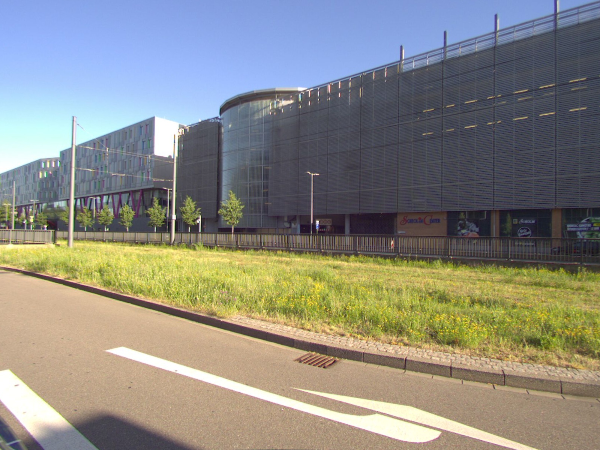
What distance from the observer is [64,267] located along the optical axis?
12.3 metres

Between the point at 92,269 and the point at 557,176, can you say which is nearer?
the point at 92,269

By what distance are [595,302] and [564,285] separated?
8.51 ft

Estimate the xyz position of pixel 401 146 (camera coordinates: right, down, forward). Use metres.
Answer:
(12.67, -9.61, 47.62)

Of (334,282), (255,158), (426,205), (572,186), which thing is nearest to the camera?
(334,282)

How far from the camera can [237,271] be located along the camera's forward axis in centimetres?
1319

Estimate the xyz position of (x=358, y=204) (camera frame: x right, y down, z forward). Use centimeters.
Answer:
(806, -277, 5255)

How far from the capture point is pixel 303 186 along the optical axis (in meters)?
58.5

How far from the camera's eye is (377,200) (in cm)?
4979

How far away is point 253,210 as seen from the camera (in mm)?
62921

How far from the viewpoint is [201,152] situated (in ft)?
247

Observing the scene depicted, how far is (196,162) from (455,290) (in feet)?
237

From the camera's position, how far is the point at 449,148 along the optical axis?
145ft

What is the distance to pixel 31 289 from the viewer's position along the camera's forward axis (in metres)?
9.51

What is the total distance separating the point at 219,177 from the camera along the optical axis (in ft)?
232

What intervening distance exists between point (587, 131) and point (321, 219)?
1430 inches

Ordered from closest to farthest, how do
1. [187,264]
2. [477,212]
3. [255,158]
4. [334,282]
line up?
[334,282], [187,264], [477,212], [255,158]

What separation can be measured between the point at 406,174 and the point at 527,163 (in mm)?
12548

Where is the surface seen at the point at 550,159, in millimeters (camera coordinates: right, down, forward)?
(24471, -6185, 38043)

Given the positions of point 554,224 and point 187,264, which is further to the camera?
point 554,224

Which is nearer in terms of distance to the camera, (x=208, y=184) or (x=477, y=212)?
(x=477, y=212)

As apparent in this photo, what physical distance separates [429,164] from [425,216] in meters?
6.14

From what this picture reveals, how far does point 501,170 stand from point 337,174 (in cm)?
2033
